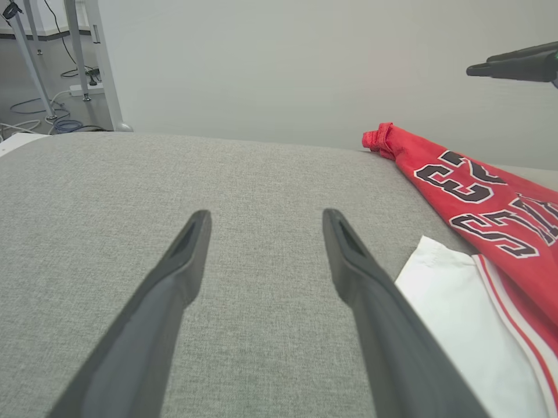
Seen from the camera, which is farther off, the floor located at (1, 96) or the worktop located at (59, 244)?
the floor
Can you tell how far the wall located at (291, 64) is from the camera? [centimeters]
55.3 cm
Between the point at (216, 287) and the point at (461, 217), how much farther out is the latter? [centimeters]
7.5 cm
Tell me how far it is between the worktop located at (59, 244) and the wall located at (291, 64). [centimeters]
50.3 cm
